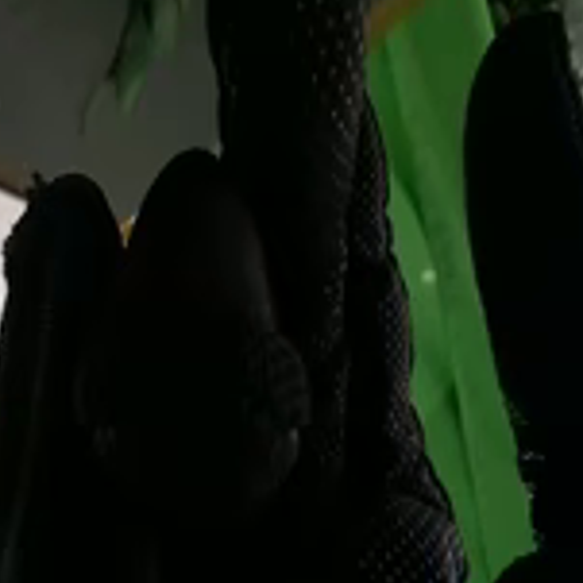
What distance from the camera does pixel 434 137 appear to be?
1364mm

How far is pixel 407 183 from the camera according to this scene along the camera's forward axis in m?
1.349

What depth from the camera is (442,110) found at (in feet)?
4.507

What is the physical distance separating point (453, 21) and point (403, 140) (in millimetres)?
270

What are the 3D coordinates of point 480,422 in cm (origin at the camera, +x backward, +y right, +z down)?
(-138.5, 55.8, 21.6)

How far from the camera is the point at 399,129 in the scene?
1.350 meters

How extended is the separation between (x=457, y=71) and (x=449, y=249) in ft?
1.024

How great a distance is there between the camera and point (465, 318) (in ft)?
4.507

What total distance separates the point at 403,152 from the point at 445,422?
471mm

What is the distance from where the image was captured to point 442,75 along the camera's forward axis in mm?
1373

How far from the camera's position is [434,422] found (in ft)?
4.452

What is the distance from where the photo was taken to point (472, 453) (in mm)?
1383

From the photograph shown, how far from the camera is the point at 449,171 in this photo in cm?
136.9

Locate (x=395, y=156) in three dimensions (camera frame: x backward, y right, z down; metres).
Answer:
(-1.343, 0.310, -0.232)

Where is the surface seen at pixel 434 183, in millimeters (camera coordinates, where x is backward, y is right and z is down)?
(-1356, 425, -186)
